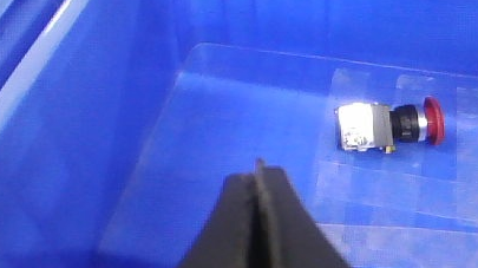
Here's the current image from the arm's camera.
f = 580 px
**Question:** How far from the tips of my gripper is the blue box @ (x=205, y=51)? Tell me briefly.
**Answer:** The blue box @ (x=205, y=51) sits 17.2 in from the gripper's fingertips.

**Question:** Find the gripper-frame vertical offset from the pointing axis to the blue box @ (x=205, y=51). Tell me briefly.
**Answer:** Go 4.6 in down.

